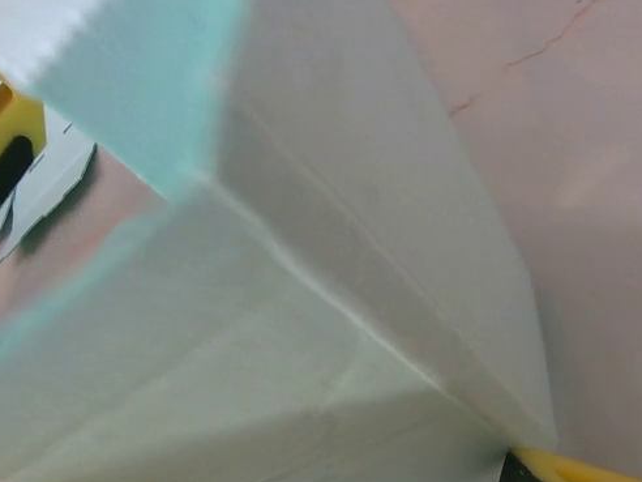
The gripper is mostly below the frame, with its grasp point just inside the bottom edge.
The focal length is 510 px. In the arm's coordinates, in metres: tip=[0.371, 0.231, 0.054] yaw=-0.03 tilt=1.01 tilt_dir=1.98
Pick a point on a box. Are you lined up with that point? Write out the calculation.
Box: pixel (303, 342)
Where the gripper would land if lowered straight down: (359, 472)
Offset right in the picture: about 0.019 m (measured parallel to the ground, though from here the point appears left of the landing spot)
Offset up in the picture: about 0.011 m
Picture right, in the arm's axes = (cos(yaw), sin(yaw)) = (cos(-0.03), sin(-0.03)) = (1.000, -0.030)
Picture up, in the arm's axes = (-sin(yaw), cos(yaw)) = (0.030, 1.000)
Move = offset right * picture right + offset up * picture up = 0.019 * (1.000, -0.030) + 0.011 * (0.030, 1.000) = (0.019, 0.010) m
Target = tip + move = (0.371, 0.231) + (0.019, 0.010) = (0.390, 0.241) m
Length of the move = sqrt(0.019^2 + 0.010^2) = 0.021 m
Lined up (within 0.02 m)? 0.021 >= 0.02, so no
